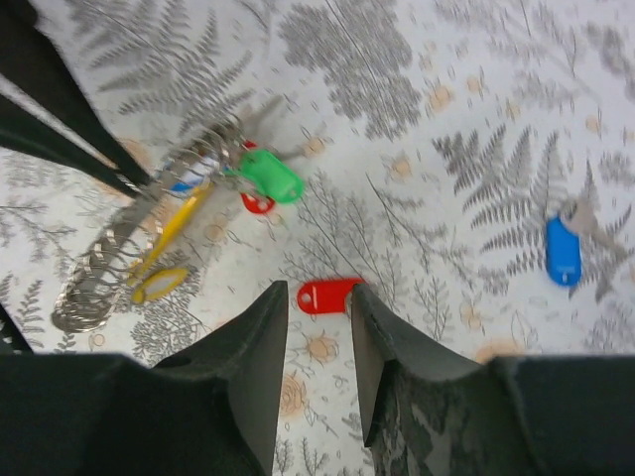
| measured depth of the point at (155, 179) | 0.170 meters. |
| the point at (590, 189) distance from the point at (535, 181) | 0.039 meters. |
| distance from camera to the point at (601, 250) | 0.261 meters. |
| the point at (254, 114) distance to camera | 0.266 meters. |
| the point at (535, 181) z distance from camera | 0.265 meters. |
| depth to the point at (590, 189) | 0.265 meters. |
